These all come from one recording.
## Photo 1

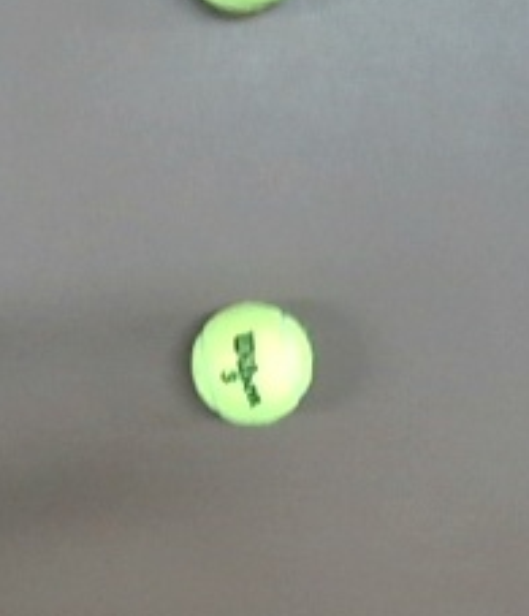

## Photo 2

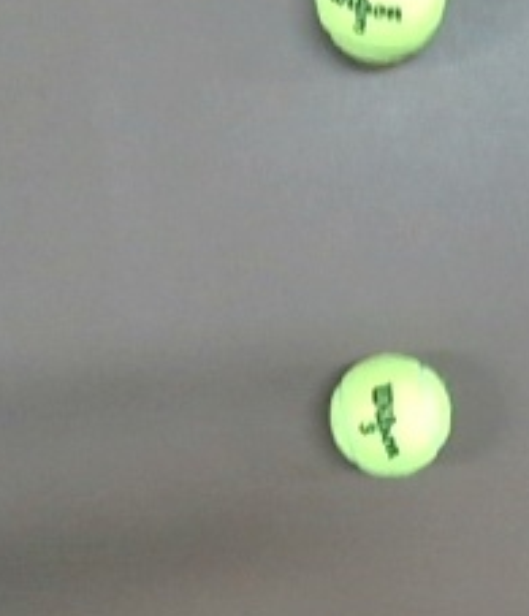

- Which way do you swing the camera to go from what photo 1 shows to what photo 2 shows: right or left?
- left
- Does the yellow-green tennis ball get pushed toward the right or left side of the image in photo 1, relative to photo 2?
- left
